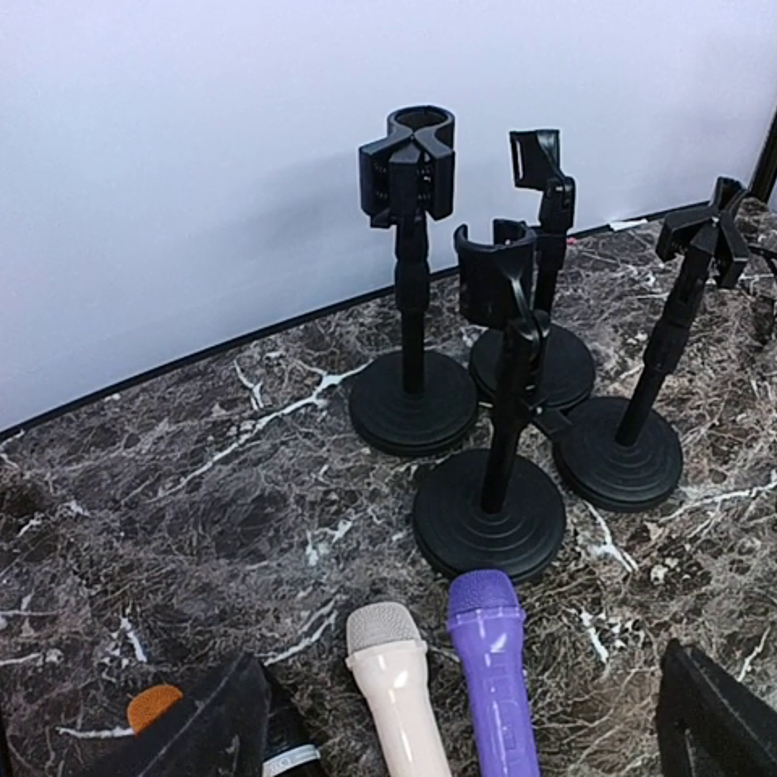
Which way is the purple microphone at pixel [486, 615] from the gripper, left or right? Right
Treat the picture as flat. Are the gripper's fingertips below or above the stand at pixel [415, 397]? Below
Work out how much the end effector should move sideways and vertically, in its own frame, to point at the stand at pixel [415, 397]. Left 33 mm / down 103 mm
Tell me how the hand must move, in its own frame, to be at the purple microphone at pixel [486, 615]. Right 18 mm / down 157 mm / forward 164 mm
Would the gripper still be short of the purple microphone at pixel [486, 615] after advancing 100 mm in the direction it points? Yep
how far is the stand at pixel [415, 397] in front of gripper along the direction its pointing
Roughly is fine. Around 351 mm
